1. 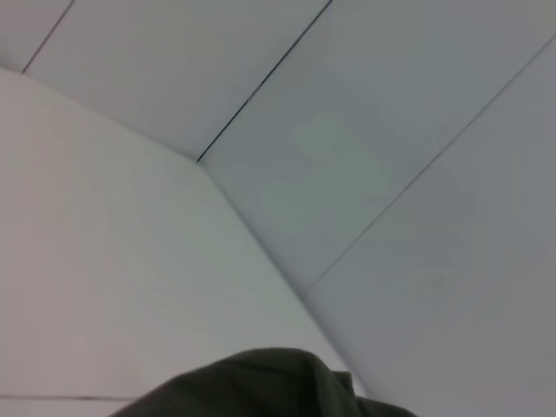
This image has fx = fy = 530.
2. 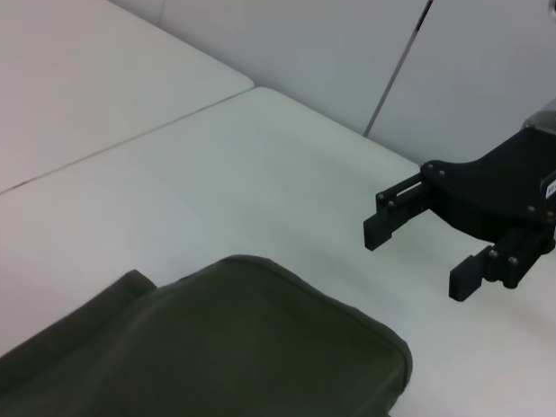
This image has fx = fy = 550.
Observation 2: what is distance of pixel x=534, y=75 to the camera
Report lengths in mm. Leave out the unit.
681
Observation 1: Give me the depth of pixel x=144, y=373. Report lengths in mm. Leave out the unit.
450
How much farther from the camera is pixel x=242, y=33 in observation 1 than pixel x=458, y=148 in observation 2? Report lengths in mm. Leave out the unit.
192
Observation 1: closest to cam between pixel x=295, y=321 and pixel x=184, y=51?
pixel x=295, y=321
